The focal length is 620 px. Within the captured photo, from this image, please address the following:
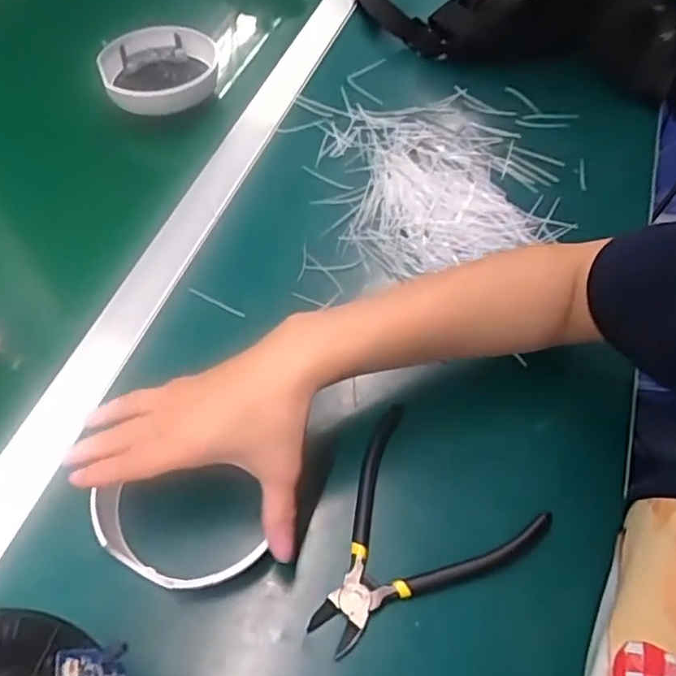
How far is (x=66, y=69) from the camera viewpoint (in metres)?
0.82

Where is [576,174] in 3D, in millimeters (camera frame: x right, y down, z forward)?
(218, -150, 577)

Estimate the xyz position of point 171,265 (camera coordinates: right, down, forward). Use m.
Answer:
(-0.140, -0.061, 0.519)

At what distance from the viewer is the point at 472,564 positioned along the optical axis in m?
0.37

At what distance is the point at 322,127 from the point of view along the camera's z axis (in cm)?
60.5

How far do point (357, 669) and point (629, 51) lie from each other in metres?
0.61

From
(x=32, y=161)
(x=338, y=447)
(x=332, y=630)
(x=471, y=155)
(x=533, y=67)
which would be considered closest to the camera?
(x=332, y=630)

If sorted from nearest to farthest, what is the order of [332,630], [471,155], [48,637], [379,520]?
[48,637] → [332,630] → [379,520] → [471,155]

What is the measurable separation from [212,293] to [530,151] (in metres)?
0.33

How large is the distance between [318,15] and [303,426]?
56.6 cm

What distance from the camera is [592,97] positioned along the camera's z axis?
24.73 inches

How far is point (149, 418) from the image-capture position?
0.36 meters

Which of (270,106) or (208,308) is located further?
(270,106)

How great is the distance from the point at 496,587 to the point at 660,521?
12.6cm

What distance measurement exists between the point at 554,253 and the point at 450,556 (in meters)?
0.20

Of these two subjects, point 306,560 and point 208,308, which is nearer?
point 306,560

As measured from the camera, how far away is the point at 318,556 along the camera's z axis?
375 millimetres

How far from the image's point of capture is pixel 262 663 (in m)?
0.35

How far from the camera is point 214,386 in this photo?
1.117 feet

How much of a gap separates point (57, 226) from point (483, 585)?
33.41 inches

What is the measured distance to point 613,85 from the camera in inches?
24.88

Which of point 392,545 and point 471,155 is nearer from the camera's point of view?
point 392,545

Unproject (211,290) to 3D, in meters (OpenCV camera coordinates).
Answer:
(-0.099, -0.037, 0.485)
